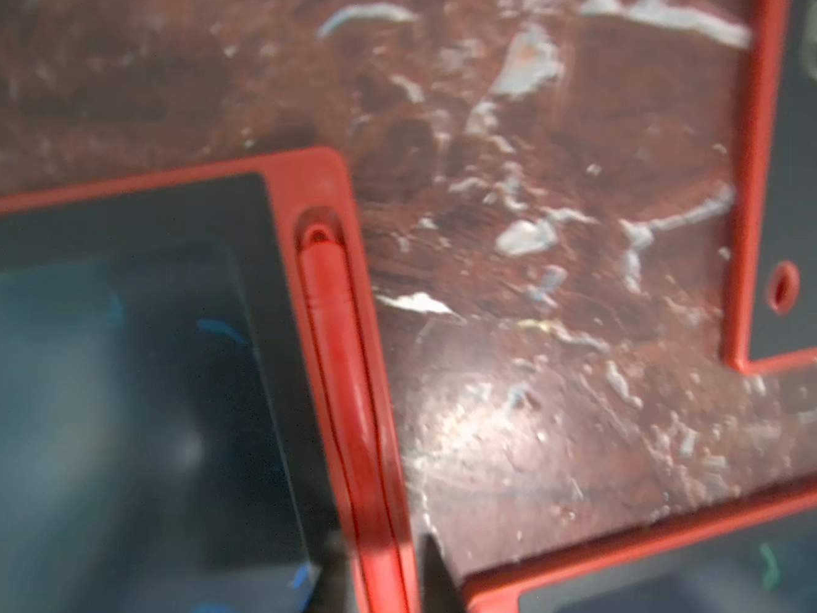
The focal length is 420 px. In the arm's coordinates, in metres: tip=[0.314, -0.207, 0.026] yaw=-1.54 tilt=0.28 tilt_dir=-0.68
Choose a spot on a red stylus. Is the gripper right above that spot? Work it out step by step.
Red stylus: at (323, 255)
Where the gripper would land: (378, 535)
Offset right in the picture ≈ -0.011 m
Offset up in the picture ≈ 0.063 m
Picture right, in the arm's axes = (cos(yaw), sin(yaw)) = (cos(-1.54), sin(-1.54)) = (0.031, -1.000)
Picture up, in the arm's axes = (-sin(yaw), cos(yaw)) = (1.000, 0.031)
Move = offset right × picture right + offset up × picture up = -0.011 × (0.031, -1.000) + 0.063 × (1.000, 0.031) = (0.063, 0.013) m
Target = tip + move = (0.314, -0.207) + (0.063, 0.013) = (0.377, -0.194) m
Distance to move = √(0.063² + 0.013²) = 0.064 m
Lined up (within 0.02 m)? 0.064 ≥ 0.02, so no
